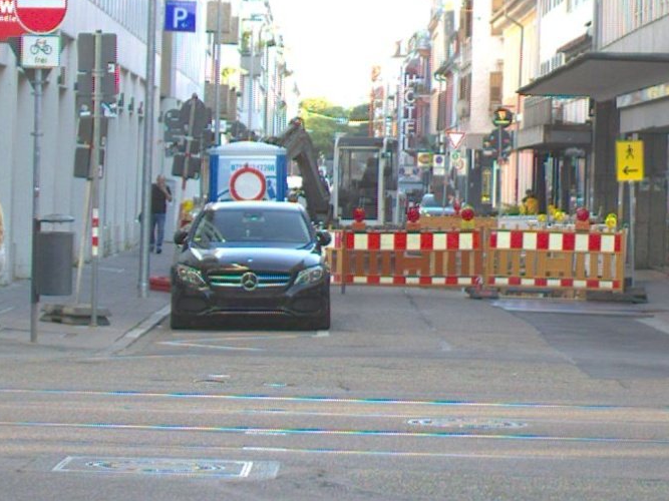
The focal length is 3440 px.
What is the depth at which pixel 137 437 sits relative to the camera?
832 inches

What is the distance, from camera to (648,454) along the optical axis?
69.3ft

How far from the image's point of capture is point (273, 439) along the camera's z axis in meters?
21.5

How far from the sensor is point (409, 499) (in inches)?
674

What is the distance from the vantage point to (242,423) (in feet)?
74.0
